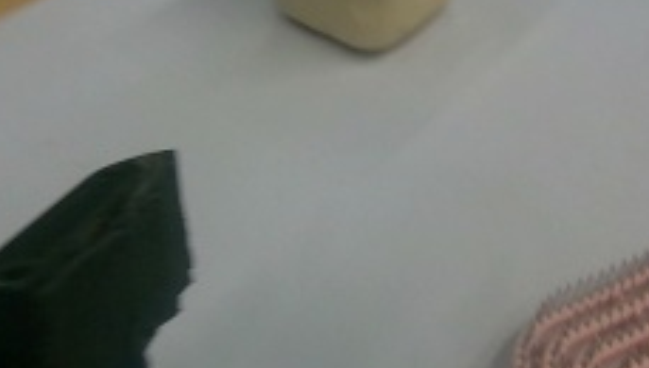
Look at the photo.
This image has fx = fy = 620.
**Distance between point [633, 216] and point [114, 38] please
[m] No need to be exact.**
About 0.28 m

**From where this photo was taken, how far away is point [52, 52] (m)? No need to be exact.**
About 0.34 m

**Checking: how far is point [338, 363] from point [52, 52] (m)? No need to be exact.**
About 0.24 m

**Would you say point [386, 349] sits under 0.5 m away from the camera? Reply YES or NO.**
YES

**What distance is point [338, 363] from the camera at (m)? No need to be exact.**
About 0.22 m

**Could you estimate how far point [114, 38] is from the camera (m)? No need to be exact.**
About 0.35 m

**Tell me if point [66, 273] is farther away than point [644, 148]. Reply YES or NO.**
NO

